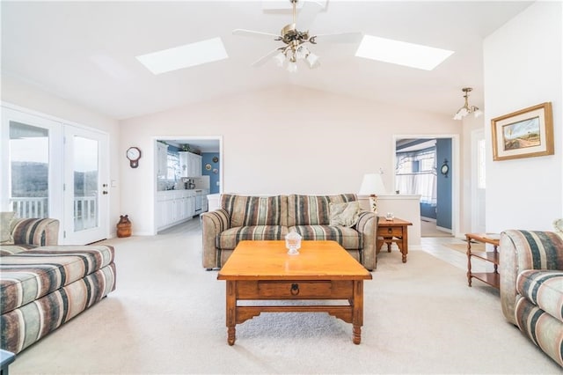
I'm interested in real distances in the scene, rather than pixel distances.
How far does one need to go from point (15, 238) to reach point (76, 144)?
228 cm

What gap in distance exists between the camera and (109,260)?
2.23m

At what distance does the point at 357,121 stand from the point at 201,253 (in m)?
3.72

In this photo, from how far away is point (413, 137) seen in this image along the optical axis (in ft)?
16.2

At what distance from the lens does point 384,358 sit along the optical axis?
4.71 ft

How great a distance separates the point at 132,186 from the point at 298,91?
3.80m

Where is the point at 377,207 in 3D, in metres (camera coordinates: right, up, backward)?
(1.49, -0.31, -3.90)

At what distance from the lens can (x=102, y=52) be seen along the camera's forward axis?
116 inches

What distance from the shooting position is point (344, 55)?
11.6 feet

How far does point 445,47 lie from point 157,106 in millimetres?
4603

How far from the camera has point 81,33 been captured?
258 cm

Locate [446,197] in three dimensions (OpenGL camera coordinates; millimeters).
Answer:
(3774, -231, -5777)

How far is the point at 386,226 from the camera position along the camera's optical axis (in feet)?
10.6

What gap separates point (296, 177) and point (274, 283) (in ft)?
11.6

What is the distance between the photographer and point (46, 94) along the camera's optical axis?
3.44 metres

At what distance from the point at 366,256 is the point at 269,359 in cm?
182

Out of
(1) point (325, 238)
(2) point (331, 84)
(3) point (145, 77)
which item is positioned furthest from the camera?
(2) point (331, 84)

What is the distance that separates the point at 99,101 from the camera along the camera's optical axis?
4.06m

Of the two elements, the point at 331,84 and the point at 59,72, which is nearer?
the point at 59,72

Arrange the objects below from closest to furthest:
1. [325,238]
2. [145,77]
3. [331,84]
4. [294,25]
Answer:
[294,25] → [325,238] → [145,77] → [331,84]

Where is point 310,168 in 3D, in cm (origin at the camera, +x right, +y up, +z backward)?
(58, 37, -500)

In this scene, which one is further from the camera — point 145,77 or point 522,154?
point 145,77

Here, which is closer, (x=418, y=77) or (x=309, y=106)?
(x=418, y=77)
